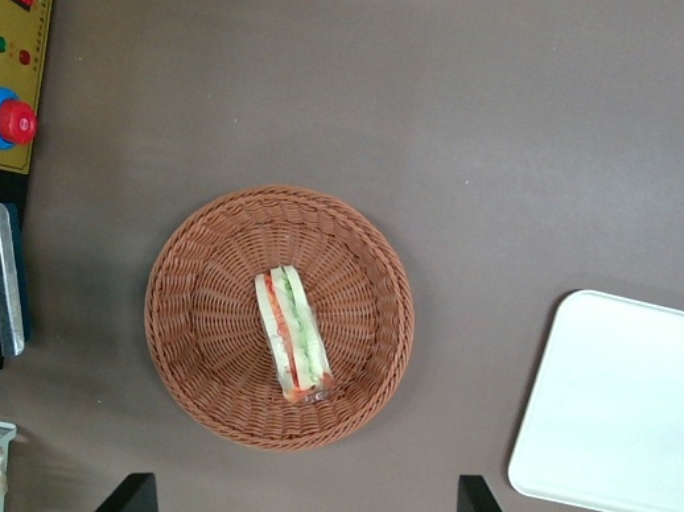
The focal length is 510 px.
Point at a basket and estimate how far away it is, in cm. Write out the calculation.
Position in the image: (209, 350)
Edges: (145, 318), (413, 318)
Size in pixels = 413 - 145 = 268 px
Physical size ~ 29.4 cm
Depth = focal length * physical size / size in pixels = 510 * 29.4 / 268 = 55.9 cm
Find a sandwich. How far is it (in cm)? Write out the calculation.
Position in the image: (300, 358)
Edges: (270, 341), (317, 328)
Size in pixels = sqrt((317 - 270)**2 + (341 - 328)**2) = 49 px
Physical size ~ 5.1 cm
Depth = focal length * physical size / size in pixels = 510 * 5.1 / 49 = 53.1 cm
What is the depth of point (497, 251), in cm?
58.9
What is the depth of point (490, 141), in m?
0.567
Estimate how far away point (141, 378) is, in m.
0.631
